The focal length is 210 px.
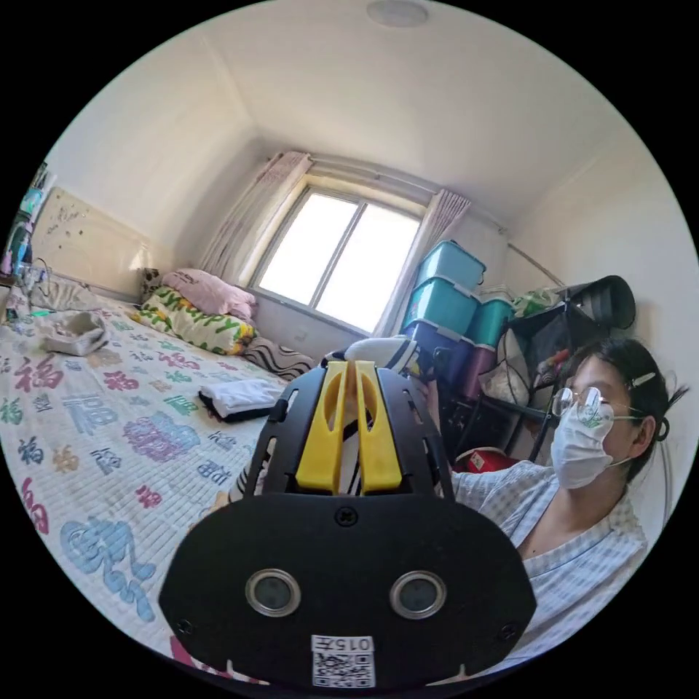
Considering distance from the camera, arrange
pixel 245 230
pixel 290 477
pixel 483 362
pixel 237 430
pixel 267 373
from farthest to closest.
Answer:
pixel 245 230
pixel 267 373
pixel 483 362
pixel 237 430
pixel 290 477

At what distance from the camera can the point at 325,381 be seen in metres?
0.104

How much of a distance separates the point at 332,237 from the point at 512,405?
224.8 centimetres

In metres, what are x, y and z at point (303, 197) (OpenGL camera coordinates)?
(-0.656, 2.010, -2.092)

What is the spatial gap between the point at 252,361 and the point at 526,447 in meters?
1.944

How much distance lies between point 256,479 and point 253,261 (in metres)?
2.416

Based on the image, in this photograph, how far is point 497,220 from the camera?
1.797 metres

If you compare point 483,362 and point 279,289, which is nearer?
point 483,362

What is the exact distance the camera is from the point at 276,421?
0.263ft

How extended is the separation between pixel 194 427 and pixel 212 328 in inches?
41.24

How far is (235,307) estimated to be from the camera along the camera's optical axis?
1465 millimetres

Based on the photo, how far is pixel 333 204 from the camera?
2.083 metres

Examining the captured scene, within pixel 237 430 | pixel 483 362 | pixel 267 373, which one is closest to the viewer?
pixel 237 430

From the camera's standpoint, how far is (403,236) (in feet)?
6.584

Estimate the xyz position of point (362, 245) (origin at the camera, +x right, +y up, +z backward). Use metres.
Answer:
(0.077, 1.186, -2.015)

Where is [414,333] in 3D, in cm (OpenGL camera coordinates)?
(36.0, 14.1, -120.3)

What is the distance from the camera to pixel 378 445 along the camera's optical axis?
0.238ft

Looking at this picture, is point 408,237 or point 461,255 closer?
point 461,255

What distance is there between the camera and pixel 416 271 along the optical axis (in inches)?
63.93

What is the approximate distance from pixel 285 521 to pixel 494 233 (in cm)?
278.7

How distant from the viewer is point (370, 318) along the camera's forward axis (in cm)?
193.5

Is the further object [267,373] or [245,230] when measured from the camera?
[245,230]

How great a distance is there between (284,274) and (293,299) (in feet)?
1.108
